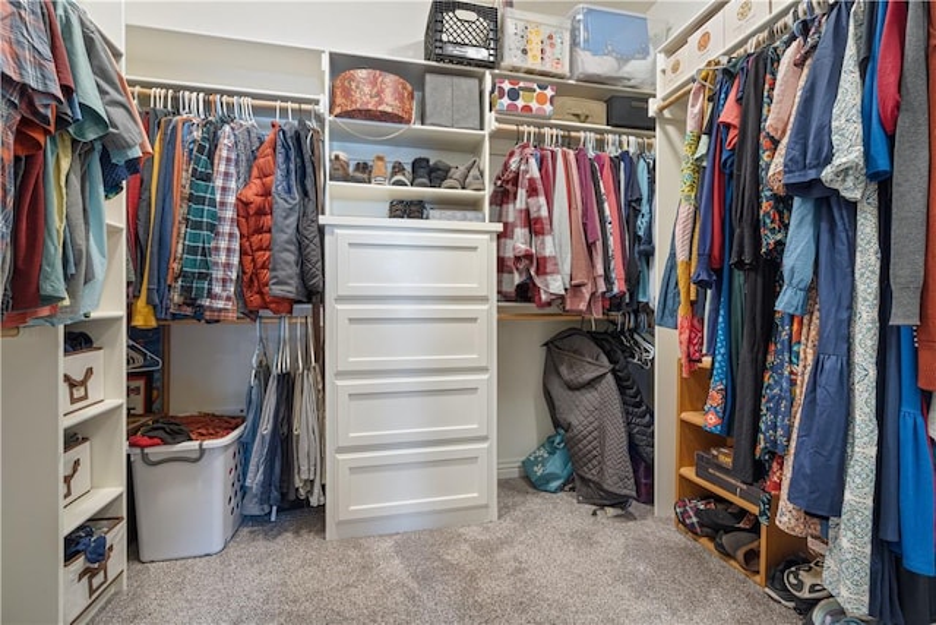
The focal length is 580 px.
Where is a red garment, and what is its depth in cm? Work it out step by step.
Position in the image: (720, 176)
Edges: (714, 268), (736, 78)
Size in pixels = √((736 − 714)² + (268 − 78)²) = 191 px
Actual size ≈ 58.5 cm
Depth = focal length × actual size ÷ size in pixels = 580 × 58.5 ÷ 191 = 177.6 cm
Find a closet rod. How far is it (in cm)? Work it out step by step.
Position in the image: (228, 97)
Edges: (129, 87), (315, 107)
Size in pixels = √((315 − 129)² + (107 − 87)²) = 187 px
Actual size ≈ 78.7 cm
Depth = focal length × actual size ÷ size in pixels = 580 × 78.7 ÷ 187 = 244.1 cm
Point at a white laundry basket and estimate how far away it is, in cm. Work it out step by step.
Position in the image: (186, 496)
Edges: (151, 561), (242, 425)
Size in pixels = √((242 − 151)² + (561 − 425)²) = 164 px
Actual size ≈ 59.5 cm
Depth = focal length × actual size ÷ size in pixels = 580 × 59.5 ÷ 164 = 210.4 cm
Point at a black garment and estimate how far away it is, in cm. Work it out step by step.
Position in the image: (752, 275)
Edges: (749, 480), (752, 56)
Size in pixels = √((752 − 749)² + (480 − 56)²) = 424 px
Actual size ≈ 121.9 cm
Depth = focal length × actual size ÷ size in pixels = 580 × 121.9 ÷ 424 = 166.8 cm
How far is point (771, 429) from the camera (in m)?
1.598
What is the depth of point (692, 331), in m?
1.955
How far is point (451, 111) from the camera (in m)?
2.632
